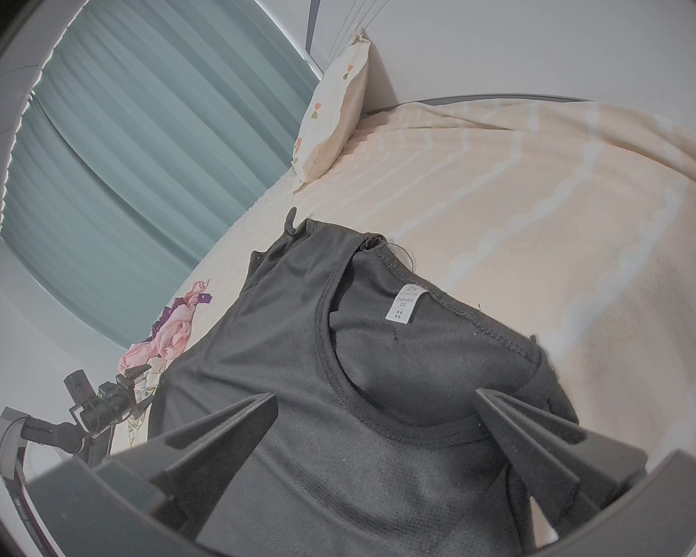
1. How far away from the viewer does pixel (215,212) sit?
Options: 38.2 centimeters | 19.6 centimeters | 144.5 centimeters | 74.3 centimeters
144.5 centimeters
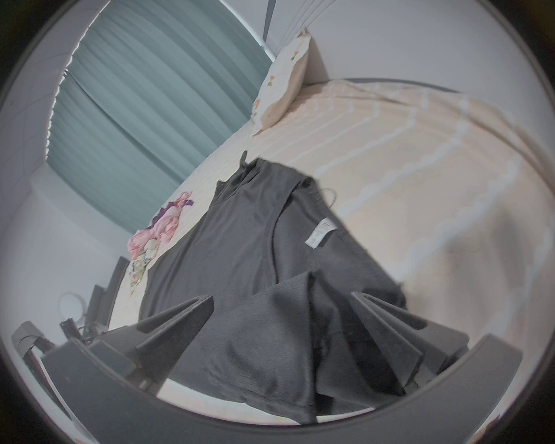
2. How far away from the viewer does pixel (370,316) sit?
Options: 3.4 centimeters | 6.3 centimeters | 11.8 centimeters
6.3 centimeters
